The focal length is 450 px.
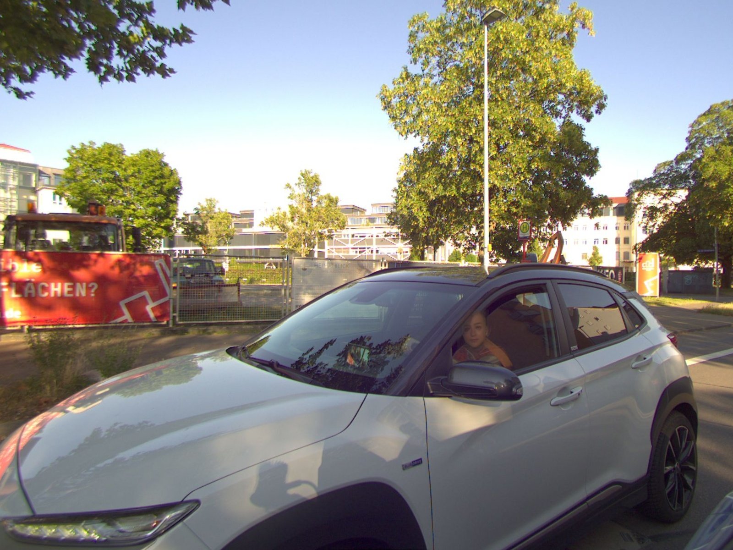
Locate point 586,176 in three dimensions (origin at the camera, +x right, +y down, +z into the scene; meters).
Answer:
(8.73, -3.76, 17.80)

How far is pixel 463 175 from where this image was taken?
16.9 metres

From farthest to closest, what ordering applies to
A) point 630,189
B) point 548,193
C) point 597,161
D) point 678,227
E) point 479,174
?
point 630,189, point 678,227, point 548,193, point 479,174, point 597,161

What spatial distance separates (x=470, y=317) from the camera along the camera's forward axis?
3.97m

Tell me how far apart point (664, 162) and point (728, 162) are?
69.4ft

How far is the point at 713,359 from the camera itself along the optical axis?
8355mm

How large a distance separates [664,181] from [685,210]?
306 cm

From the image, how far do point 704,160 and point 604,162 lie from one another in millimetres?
11653

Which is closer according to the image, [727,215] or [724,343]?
[724,343]

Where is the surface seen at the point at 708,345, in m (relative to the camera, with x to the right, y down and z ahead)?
(7.65, 1.52, 10.03)

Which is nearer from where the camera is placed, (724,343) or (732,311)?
(724,343)

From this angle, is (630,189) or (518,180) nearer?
(518,180)

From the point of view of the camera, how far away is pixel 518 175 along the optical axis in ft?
60.3

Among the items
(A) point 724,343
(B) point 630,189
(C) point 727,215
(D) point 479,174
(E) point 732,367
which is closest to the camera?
(E) point 732,367

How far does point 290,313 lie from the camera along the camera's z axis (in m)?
2.95

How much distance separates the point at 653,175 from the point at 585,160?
3038 centimetres

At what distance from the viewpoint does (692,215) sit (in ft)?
124

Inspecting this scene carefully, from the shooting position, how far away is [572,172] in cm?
1621

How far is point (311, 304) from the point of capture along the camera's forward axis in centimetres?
294

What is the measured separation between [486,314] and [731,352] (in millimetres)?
8097

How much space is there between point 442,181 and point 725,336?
1053cm

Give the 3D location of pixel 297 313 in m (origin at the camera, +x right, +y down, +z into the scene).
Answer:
(-0.44, 0.23, 2.89)

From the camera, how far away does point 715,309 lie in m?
18.7
